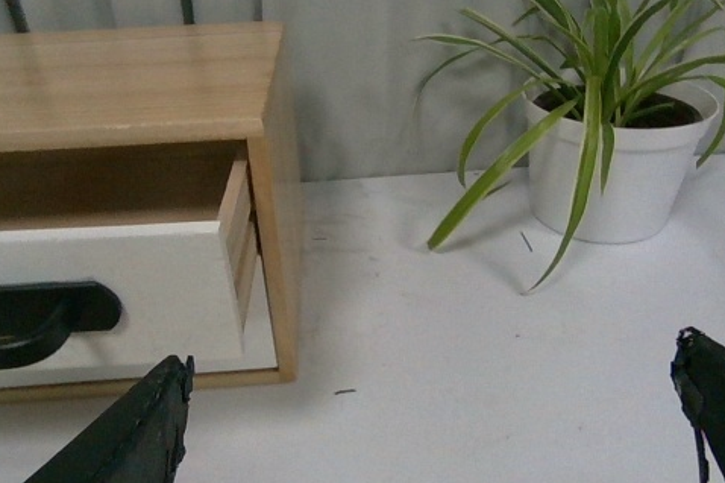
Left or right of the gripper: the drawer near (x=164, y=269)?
left
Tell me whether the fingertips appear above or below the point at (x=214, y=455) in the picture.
above
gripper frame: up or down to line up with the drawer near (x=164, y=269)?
down
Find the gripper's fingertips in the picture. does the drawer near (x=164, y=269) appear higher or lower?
higher
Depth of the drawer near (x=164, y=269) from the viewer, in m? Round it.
0.28m
